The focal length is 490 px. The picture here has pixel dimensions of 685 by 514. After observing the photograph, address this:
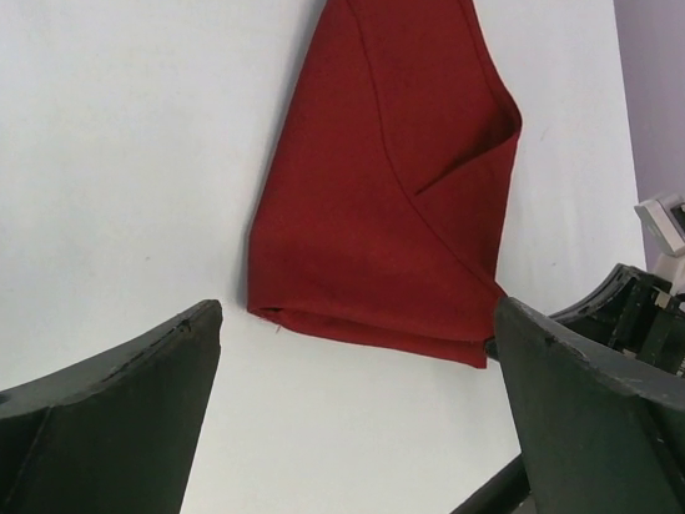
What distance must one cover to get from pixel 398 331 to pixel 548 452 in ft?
0.777

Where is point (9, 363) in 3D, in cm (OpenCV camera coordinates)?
(-14.0, 4.5, 21.1)

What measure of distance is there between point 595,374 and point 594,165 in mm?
588

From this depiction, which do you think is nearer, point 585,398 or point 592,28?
point 585,398

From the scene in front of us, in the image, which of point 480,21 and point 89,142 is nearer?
point 89,142

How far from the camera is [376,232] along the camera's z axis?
337 millimetres

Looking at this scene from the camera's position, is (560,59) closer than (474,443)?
No

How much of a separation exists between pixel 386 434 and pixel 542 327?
256 millimetres

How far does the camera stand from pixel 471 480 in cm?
40.6

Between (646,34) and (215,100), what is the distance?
702 mm

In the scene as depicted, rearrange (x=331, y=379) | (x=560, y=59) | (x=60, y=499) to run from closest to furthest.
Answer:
(x=60, y=499), (x=331, y=379), (x=560, y=59)

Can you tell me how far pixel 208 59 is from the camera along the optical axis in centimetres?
27.3

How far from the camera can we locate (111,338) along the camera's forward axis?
236mm

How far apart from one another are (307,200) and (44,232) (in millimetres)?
139

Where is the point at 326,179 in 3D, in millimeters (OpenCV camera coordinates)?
(-11, -50, 312)

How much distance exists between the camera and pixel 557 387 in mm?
101

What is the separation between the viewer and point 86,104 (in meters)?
0.233

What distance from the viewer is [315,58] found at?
31.4 cm

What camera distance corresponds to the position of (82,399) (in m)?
0.079

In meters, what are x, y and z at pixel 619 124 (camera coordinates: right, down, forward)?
(0.375, -0.181, 0.649)

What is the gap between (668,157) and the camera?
702 millimetres

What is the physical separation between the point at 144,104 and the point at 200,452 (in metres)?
0.181

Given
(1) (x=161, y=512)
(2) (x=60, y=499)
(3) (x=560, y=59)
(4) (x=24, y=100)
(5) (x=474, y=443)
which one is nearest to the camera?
(2) (x=60, y=499)
